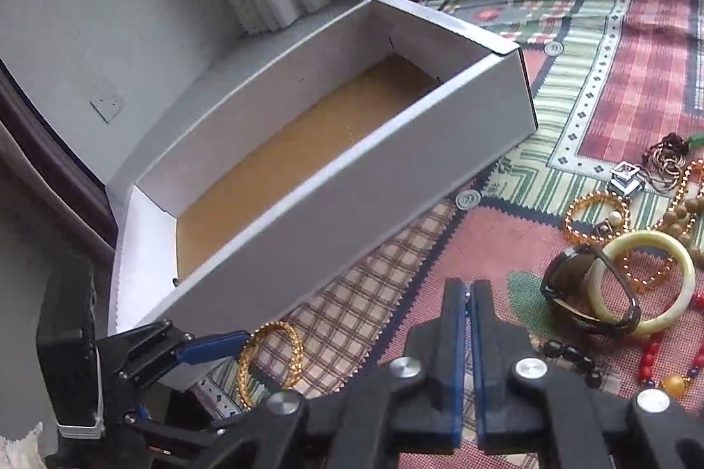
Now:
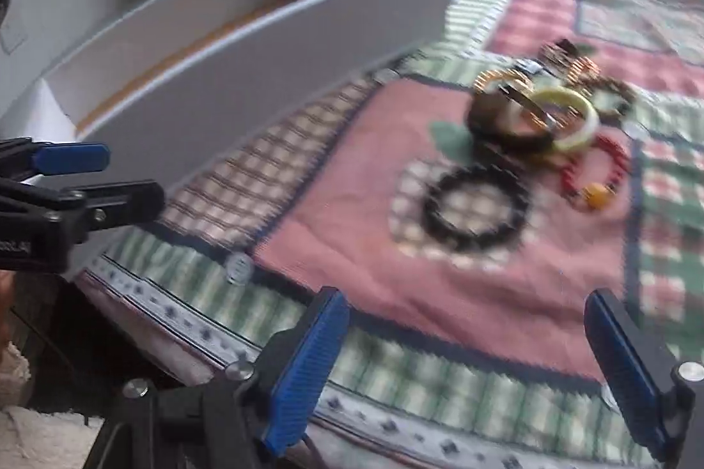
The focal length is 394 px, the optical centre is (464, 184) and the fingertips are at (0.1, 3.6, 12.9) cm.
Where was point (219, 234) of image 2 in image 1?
[306, 390]
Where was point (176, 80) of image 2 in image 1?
[259, 237]
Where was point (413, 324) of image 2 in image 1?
out of view
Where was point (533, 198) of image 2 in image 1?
[606, 385]
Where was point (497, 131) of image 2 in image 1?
[579, 305]
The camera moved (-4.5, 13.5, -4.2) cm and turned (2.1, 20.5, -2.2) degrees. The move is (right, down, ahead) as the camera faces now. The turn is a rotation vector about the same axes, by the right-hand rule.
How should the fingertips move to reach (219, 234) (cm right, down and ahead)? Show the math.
Same point in image 1: (306, 390)
Lens distortion: too large to triangulate
Depth ≈ 24.5 cm
Right of the camera ≈ -17.8 cm
Down from the camera ≈ 3.6 cm
Offset = (right, down, depth) − fingertips = (-17.8, 3.6, 24.5) − (0.1, 3.6, 12.9) = (-17.9, 0.0, 11.6) cm
If I closed now, would that point be between the fingertips? no
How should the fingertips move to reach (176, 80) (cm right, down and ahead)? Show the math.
Same point in image 1: (259, 237)
Lens distortion: too large to triangulate
Depth ≈ 23.1 cm
Right of the camera ≈ -21.8 cm
Down from the camera ≈ -7.9 cm
Offset = (right, down, depth) − fingertips = (-21.8, -7.9, 23.1) − (0.1, 3.6, 12.9) = (-21.9, -11.5, 10.2) cm
If I closed now, would that point be between the fingertips? no
